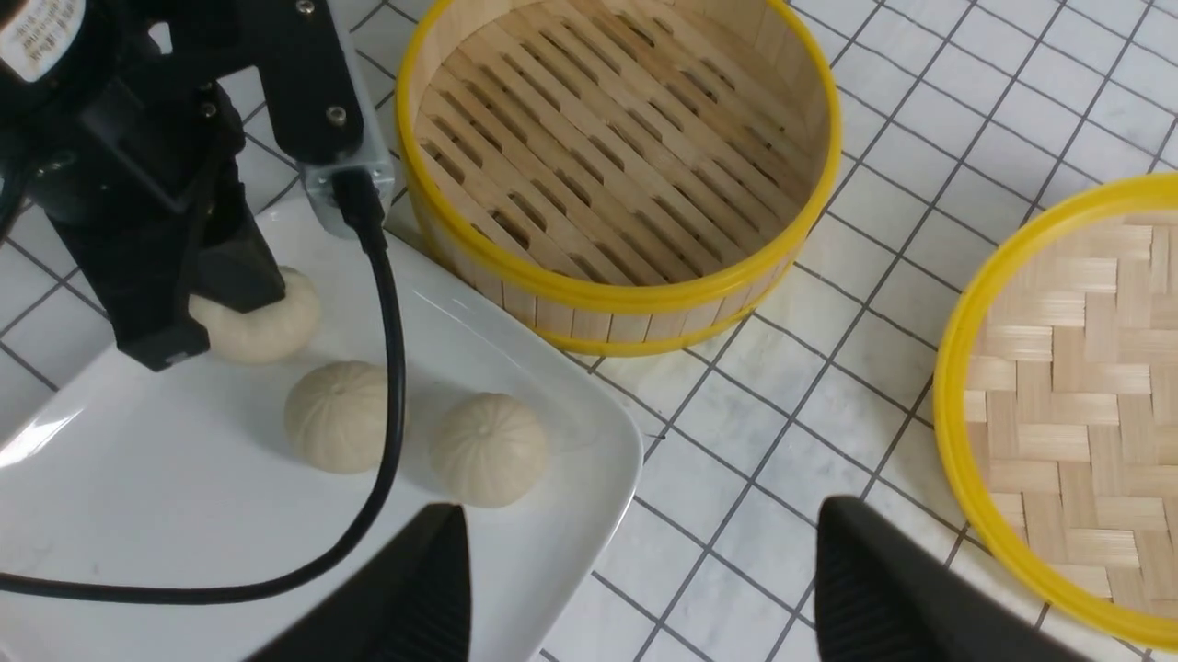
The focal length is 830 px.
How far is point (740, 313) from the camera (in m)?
0.426
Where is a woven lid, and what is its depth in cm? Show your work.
Position in the image: (1058, 385)
Endpoints: (1055, 207), (1055, 606)
Apparent span = 606 - 207 = 399 px
Actual span ≈ 18.4 cm
Distance from the camera = focal length · actual span / apparent span = 830 · 18.4 / 399 = 38.3 cm
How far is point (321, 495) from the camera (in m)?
0.385
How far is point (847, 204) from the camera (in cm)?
47.1
